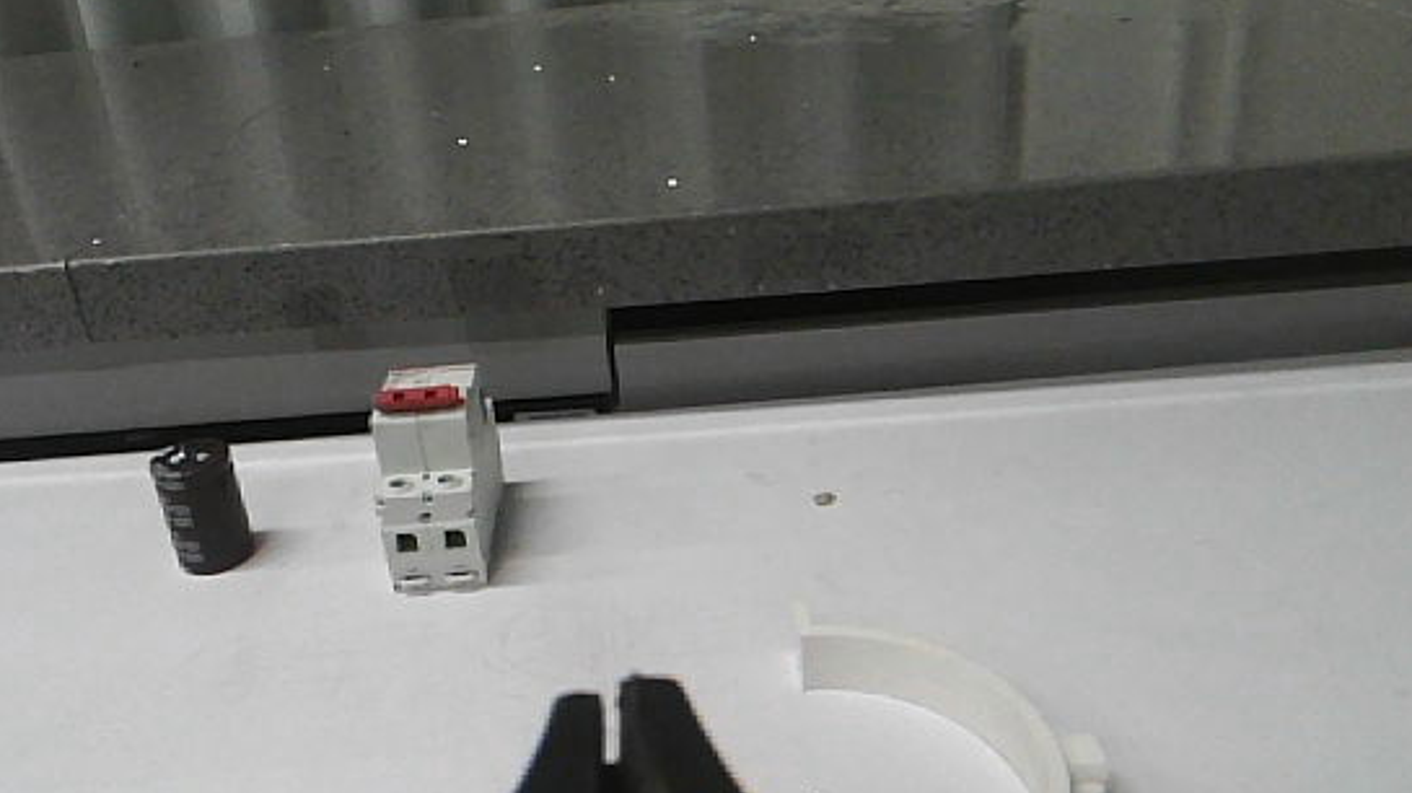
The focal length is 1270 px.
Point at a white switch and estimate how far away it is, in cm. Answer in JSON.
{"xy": [433, 483], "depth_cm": 46.1}
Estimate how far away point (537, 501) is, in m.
0.529
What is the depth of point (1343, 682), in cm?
38.4
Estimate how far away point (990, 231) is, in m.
0.533
